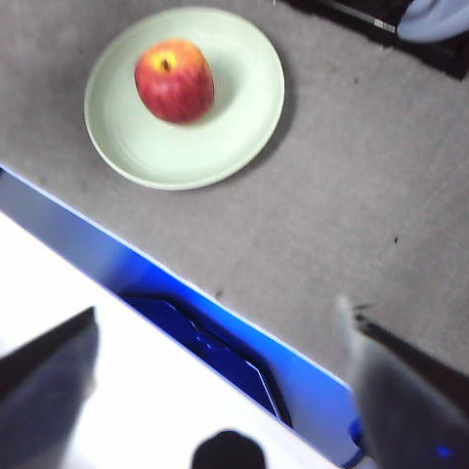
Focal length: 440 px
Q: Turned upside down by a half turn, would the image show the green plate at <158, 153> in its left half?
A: No.
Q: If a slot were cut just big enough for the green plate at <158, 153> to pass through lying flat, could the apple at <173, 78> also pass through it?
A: Yes.
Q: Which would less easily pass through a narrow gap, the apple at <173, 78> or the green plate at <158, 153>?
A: The green plate.
